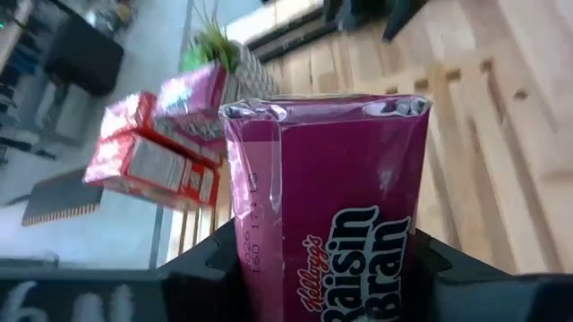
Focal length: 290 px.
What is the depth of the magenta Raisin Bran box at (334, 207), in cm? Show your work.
Real size ≈ 3.8 cm
Edge pixels: (233, 207), (416, 207)
Apparent size = 416 − 233 = 183 px
Distance = focal length × real size ÷ apparent size = 290 × 3.8 ÷ 183 = 6.0 cm
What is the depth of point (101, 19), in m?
3.295
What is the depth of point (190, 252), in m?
0.066
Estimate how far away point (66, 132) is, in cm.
319.5
